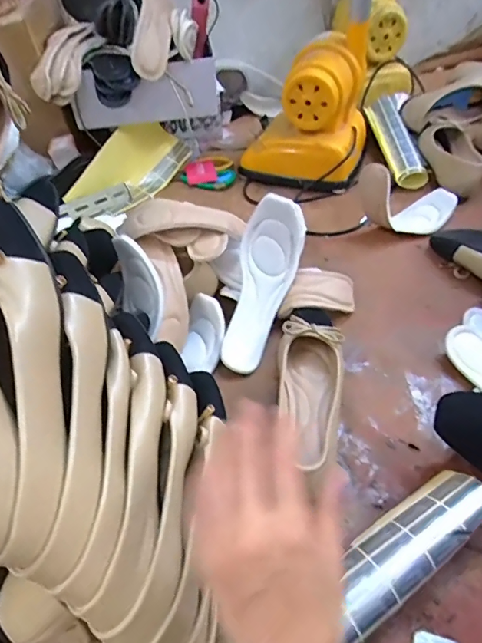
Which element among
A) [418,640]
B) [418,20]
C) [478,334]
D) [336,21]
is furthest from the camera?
[418,20]

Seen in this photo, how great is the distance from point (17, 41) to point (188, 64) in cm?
30.2

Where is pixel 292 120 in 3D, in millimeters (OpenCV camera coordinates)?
(89, -344, 766)

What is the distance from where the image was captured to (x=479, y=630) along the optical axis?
380 millimetres

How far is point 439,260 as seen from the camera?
65.2 cm

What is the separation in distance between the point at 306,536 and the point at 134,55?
0.705 metres

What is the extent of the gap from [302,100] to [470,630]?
0.724 meters

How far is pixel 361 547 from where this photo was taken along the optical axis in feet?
1.299

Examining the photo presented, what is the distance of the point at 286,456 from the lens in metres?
0.271

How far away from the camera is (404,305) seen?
610mm

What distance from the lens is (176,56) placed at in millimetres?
749

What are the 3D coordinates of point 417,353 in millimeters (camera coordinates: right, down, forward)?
(221, 40, 560)

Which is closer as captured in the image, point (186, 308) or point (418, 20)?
point (186, 308)

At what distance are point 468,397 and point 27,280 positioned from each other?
0.397 m

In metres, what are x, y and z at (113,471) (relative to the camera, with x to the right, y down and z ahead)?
(-0.091, 0.108, 0.321)

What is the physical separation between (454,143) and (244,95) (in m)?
0.473

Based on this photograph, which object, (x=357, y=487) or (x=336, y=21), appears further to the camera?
(x=336, y=21)

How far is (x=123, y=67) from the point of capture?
0.681m

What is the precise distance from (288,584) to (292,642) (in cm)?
3.1

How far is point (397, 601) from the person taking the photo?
35.9cm

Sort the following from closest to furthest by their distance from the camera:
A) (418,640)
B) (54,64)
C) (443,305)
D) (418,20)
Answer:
(418,640)
(443,305)
(54,64)
(418,20)

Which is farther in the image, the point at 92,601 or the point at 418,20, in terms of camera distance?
the point at 418,20

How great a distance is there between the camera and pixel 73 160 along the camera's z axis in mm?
794
